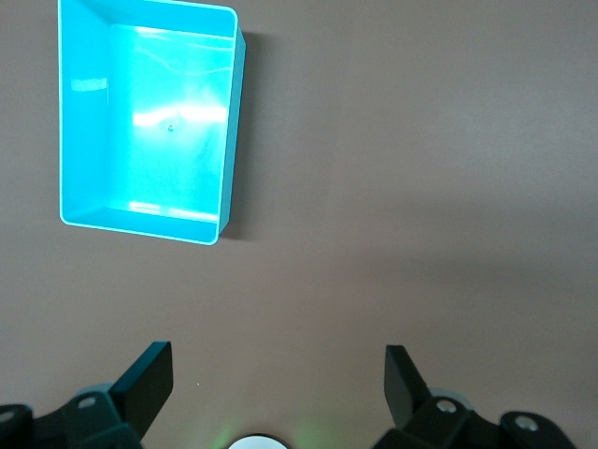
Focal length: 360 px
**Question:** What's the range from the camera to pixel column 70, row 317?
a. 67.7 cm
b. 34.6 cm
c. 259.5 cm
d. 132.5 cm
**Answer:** a. 67.7 cm

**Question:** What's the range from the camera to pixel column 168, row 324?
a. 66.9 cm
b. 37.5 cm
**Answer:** a. 66.9 cm

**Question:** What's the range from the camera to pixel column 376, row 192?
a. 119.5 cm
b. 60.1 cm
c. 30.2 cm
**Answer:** b. 60.1 cm

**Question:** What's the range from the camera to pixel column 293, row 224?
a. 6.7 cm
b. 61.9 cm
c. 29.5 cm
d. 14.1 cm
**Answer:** b. 61.9 cm

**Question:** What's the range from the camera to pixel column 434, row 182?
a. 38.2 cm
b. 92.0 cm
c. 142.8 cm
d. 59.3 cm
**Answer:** d. 59.3 cm

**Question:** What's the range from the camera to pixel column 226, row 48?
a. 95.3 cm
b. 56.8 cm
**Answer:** b. 56.8 cm

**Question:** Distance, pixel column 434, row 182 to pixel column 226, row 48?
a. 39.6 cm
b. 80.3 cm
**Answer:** a. 39.6 cm

